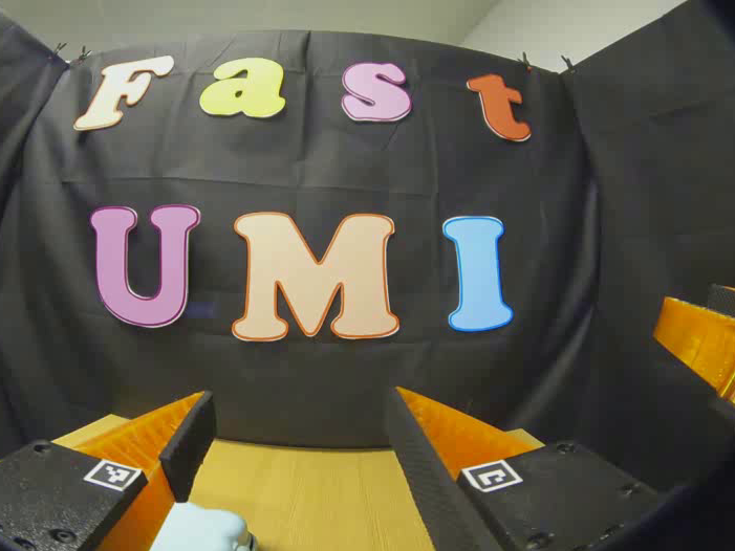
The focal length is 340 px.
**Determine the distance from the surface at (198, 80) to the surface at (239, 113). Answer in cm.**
18.2 cm

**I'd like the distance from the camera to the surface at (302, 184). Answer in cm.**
64.4 cm

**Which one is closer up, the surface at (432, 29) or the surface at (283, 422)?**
the surface at (283, 422)

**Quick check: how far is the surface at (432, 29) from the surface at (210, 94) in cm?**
208.3 cm

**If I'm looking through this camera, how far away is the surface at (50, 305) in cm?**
54.6 cm

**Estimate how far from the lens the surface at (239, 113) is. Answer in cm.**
65.3 cm

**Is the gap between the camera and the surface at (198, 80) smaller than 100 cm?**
yes

